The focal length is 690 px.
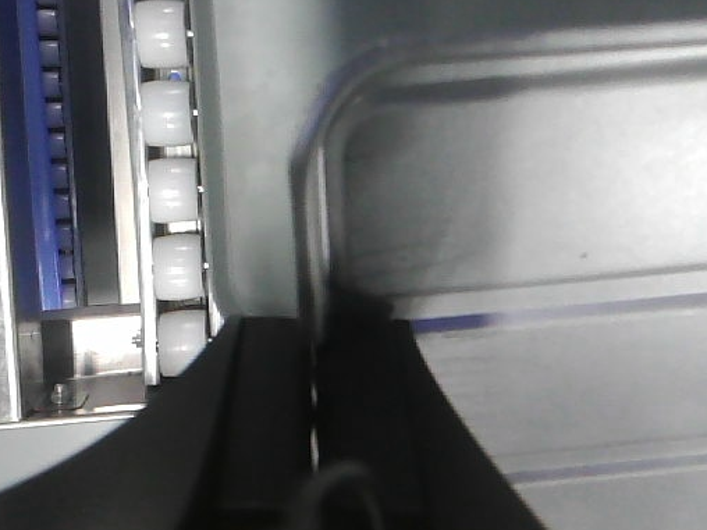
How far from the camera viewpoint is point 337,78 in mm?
143

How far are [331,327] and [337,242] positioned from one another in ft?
0.067

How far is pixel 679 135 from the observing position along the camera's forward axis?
142 millimetres

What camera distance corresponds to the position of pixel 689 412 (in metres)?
0.157

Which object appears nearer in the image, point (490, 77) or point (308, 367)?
point (308, 367)

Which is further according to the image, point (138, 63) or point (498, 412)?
point (138, 63)

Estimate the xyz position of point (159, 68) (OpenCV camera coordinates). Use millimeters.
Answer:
(-70, -71, 240)

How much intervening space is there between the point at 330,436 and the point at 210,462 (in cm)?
1.9

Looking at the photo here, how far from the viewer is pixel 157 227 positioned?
0.254 meters

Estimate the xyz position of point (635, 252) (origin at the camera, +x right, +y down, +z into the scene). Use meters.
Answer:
(0.057, -0.003, 0.145)

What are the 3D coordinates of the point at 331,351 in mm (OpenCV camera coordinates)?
(-3, 14, 109)

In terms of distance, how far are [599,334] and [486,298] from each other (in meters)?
0.027

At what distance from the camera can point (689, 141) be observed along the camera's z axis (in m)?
0.142

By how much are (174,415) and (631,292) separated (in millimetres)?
102

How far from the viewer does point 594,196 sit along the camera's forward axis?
0.141 m

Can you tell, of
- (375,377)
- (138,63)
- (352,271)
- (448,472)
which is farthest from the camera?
(138,63)

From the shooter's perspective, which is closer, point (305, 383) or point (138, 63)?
point (305, 383)

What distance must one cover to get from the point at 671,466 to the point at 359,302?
80mm

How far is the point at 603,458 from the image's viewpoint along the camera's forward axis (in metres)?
0.157

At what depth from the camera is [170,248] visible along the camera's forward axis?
0.253 m

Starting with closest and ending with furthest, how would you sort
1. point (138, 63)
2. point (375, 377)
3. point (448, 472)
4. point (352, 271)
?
point (448, 472), point (375, 377), point (352, 271), point (138, 63)

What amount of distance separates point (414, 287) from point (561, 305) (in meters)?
0.032

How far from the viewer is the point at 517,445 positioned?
152 mm
